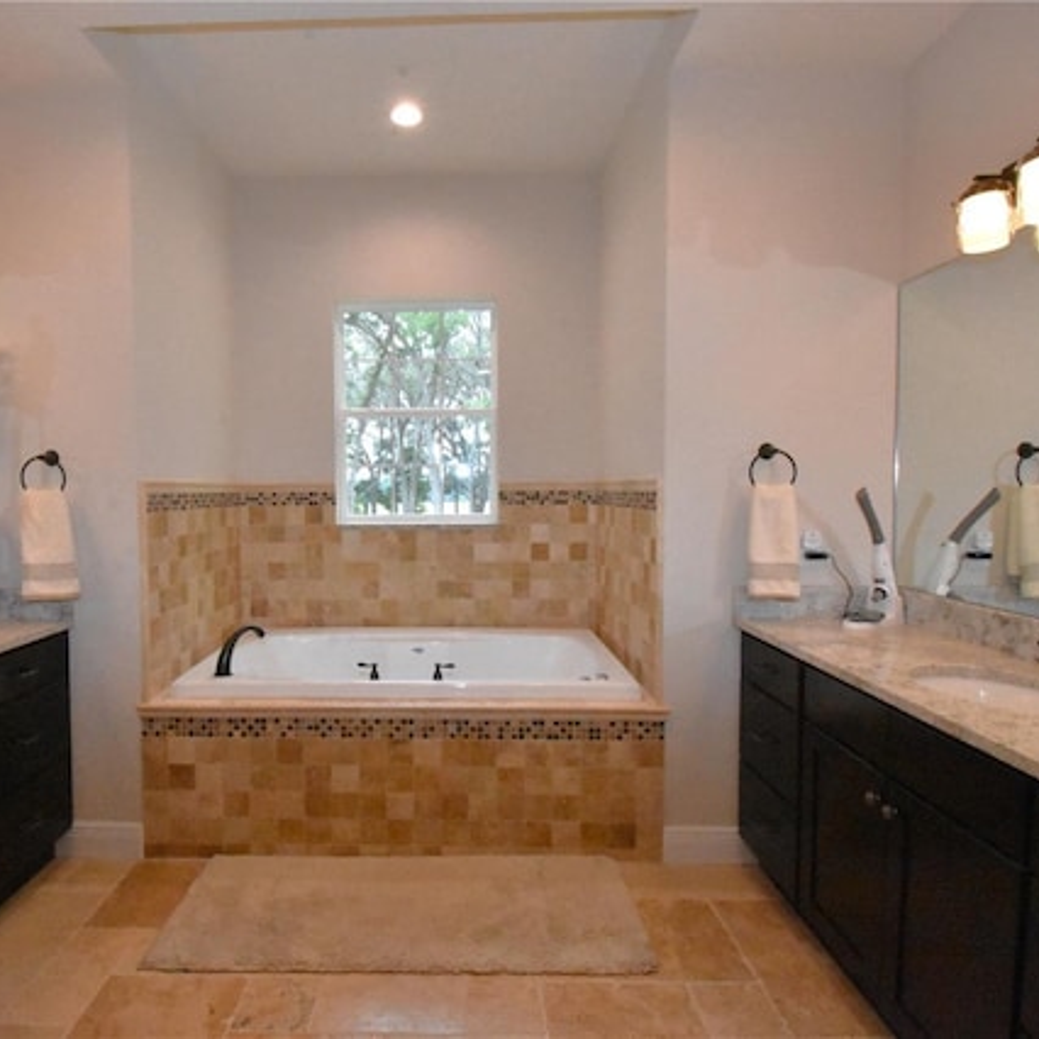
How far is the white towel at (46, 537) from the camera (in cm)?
238.5
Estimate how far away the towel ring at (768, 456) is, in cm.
243.6
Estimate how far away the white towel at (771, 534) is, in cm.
235.4
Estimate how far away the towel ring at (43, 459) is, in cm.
248.4
